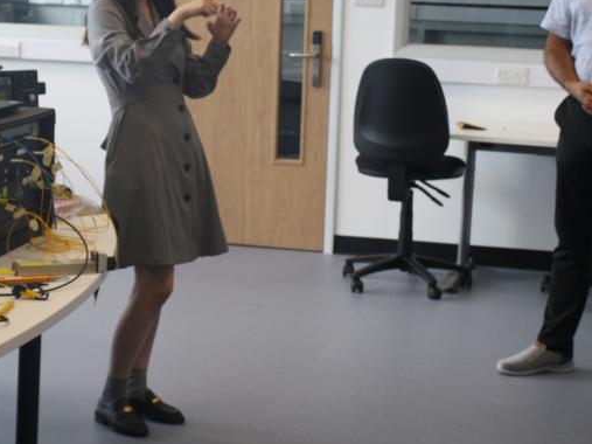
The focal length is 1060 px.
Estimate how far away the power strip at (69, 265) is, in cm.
214.8
